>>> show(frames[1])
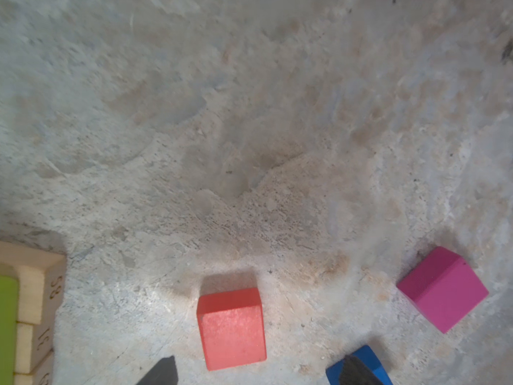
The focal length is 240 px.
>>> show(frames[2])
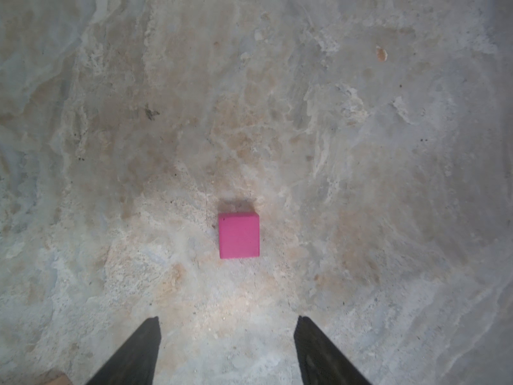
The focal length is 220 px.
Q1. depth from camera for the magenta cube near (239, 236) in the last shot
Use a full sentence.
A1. The z-distance from the camera to the magenta cube near (239, 236) in the last shot is 156 mm.

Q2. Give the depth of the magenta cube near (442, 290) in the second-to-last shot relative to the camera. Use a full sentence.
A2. The camera is separated from the magenta cube near (442, 290) in the second-to-last shot by 120 mm.

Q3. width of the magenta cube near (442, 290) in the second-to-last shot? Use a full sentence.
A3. The real-world width of the magenta cube near (442, 290) in the second-to-last shot is close to 32 mm.

